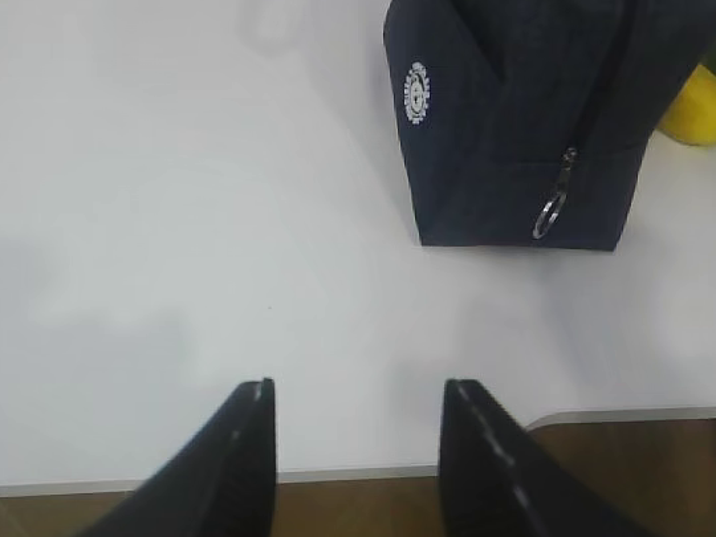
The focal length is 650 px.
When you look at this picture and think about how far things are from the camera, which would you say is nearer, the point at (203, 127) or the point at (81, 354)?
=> The point at (81, 354).
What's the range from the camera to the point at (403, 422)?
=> 353 millimeters.
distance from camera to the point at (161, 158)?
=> 433 millimeters.
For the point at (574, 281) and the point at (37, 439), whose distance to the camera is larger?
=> The point at (574, 281).
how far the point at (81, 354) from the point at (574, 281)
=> 295 millimeters.
